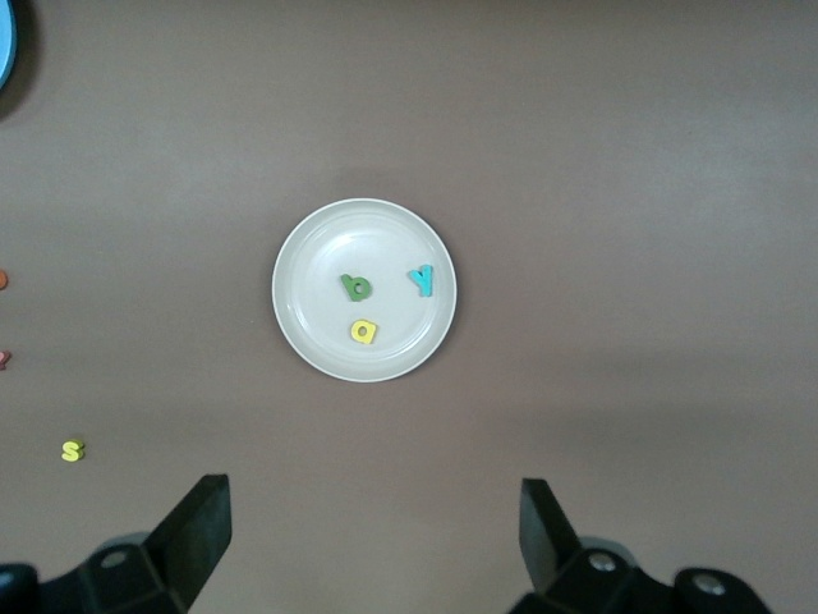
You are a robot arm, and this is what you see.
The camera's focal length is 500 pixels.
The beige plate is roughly 20 centimeters across.
